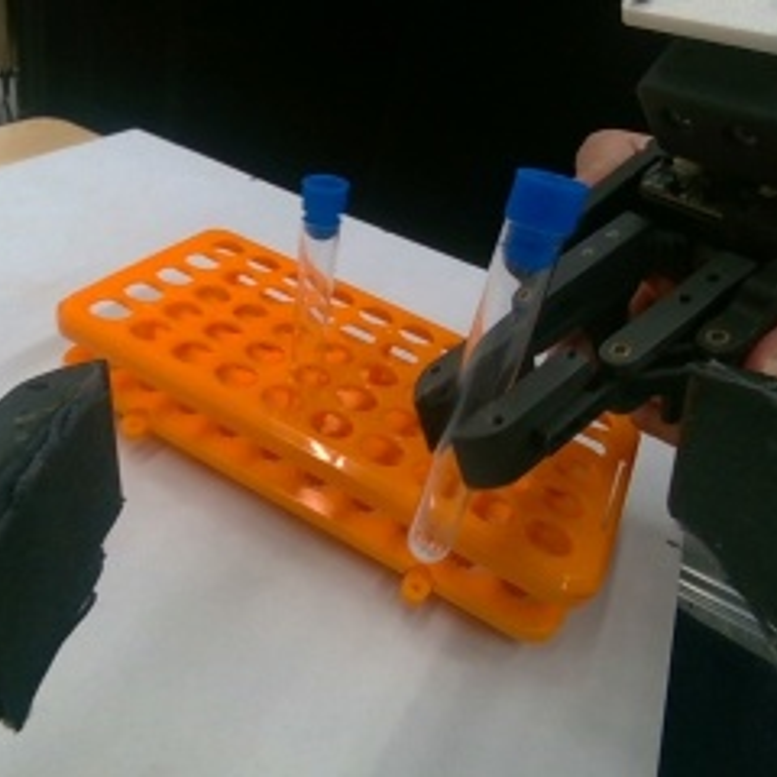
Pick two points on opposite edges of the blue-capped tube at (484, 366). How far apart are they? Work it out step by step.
Real span ≈ 1.4 cm
Opposite edges: (465, 360), (517, 377)
Apparent span = √((517 − 465)² + (377 − 360)²) = 55 px
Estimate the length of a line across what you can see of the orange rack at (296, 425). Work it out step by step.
Real span ≈ 24.0 cm
Opposite edges: (77, 291), (610, 557)
Apparent span = √((610 − 77)² + (557 − 291)²) = 596 px
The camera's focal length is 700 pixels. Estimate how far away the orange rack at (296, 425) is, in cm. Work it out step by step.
Distance from the camera = focal length × real span / apparent span = 700 × 24.0 / 596 = 28.2 cm
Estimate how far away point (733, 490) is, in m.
0.089
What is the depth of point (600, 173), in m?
0.219
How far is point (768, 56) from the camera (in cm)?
15.8
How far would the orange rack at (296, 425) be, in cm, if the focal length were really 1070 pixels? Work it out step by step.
Distance from the camera = focal length × real span / apparent span = 1070 × 24.0 / 596 = 43.1 cm
